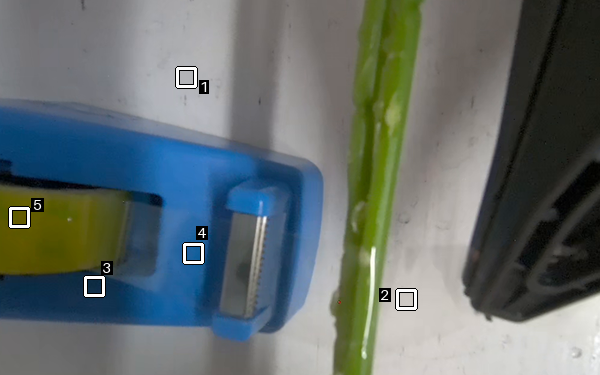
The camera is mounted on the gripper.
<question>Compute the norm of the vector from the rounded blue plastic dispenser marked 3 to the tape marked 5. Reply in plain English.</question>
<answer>About 28mm.</answer>
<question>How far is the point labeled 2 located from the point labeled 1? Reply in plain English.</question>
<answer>Close to 107mm.</answer>
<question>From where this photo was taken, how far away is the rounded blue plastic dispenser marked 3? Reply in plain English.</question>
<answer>I'd say 118mm.</answer>
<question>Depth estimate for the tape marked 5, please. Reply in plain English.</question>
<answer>That's 100mm.</answer>
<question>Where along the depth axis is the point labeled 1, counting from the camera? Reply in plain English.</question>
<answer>It's roughly 151mm from the lens.</answer>
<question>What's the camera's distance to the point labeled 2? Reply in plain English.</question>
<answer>Approximately 137mm.</answer>
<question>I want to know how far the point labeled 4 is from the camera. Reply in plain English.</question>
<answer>About 120mm from the camera.</answer>
